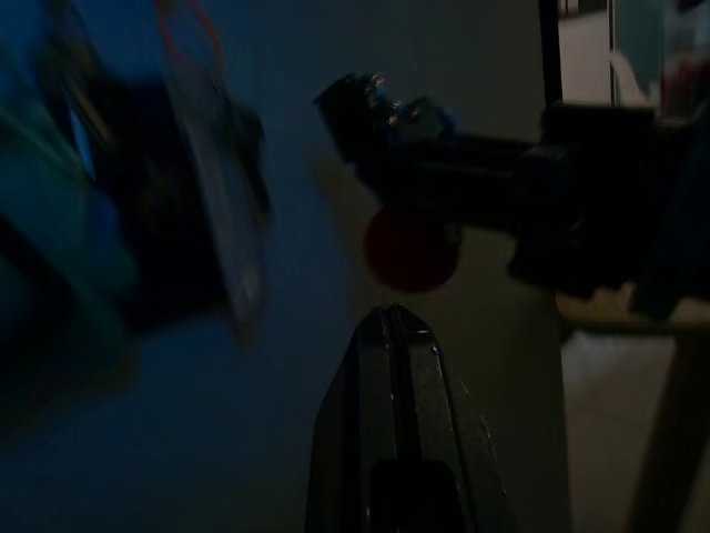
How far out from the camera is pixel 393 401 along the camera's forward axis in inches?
2.98

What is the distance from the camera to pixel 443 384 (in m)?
0.08

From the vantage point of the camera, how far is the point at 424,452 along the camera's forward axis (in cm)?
6.9

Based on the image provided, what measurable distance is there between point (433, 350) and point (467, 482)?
1.02 inches

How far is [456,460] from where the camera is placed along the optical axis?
6.8 cm

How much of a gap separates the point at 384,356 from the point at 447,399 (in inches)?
0.56

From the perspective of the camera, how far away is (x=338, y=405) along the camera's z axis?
0.08 metres

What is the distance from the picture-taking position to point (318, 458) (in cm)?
7.4

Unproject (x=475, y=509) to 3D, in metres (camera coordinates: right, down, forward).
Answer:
(0.017, 0.033, 0.062)

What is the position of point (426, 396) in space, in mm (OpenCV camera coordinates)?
(12, 22, 76)

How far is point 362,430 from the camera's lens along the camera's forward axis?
0.07 meters

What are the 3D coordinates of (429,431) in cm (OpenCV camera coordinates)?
(1.2, 2.6, 7.2)

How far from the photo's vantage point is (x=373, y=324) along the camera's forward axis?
0.312 feet

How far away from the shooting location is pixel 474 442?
0.07 m
